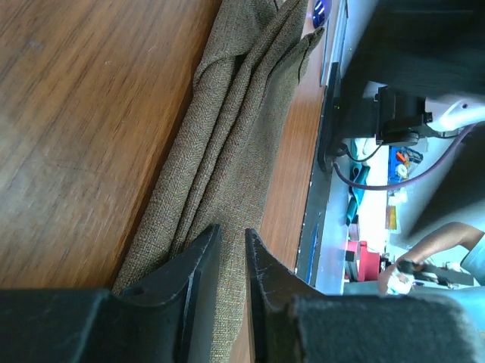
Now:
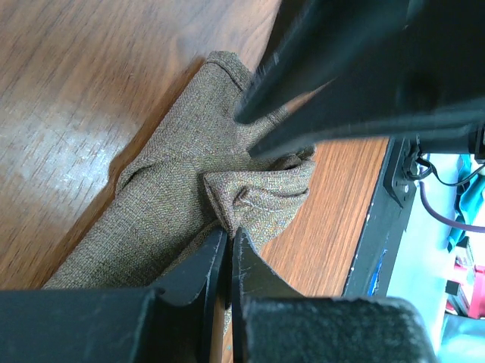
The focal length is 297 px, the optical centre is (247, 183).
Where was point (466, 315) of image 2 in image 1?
[355, 280]
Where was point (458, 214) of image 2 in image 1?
[352, 196]
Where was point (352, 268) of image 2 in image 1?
[303, 224]
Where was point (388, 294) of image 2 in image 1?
[320, 251]
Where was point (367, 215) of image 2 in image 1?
[310, 182]
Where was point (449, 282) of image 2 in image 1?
[347, 252]
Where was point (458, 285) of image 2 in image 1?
[354, 253]
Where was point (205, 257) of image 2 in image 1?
on the gripper
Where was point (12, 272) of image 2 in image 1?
[154, 162]
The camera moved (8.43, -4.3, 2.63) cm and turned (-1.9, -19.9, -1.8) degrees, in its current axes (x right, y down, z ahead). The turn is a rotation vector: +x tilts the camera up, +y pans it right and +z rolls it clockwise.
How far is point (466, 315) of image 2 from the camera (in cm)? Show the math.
Same point in image 1: (355, 280)
Lens distortion: small
With the camera's turn undone = (355, 280) rotated by (1.9, 19.9, 1.8) degrees = (489, 295)
Shift in x = 489 − 466 = 23 px
Pixels from centre = 489 − 247 = 242 px
Depth = (focal length × move right − pixels from centre × move ahead) / shift = (297 × 8.43 − 242 × 2.63) / 23 = (2503.71 − 636.46) / 23 = 1867.25 / 23 = 81.2 cm
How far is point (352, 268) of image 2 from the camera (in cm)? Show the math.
Same point in image 1: (303, 224)
Lens distortion: small
With the camera's turn undone = (303, 224) rotated by (1.9, 19.9, 1.8) degrees = (420, 223)
Shift in x = 420 − 352 = 68 px
Pixels from centre = 420 − 247 = 173 px
Depth = (focal length × move right − pixels from centre × move ahead) / shift = (297 × 8.43 − 173 × 2.63) / 68 = (2503.71 − 454.99) / 68 = 2048.72 / 68 = 30.1 cm
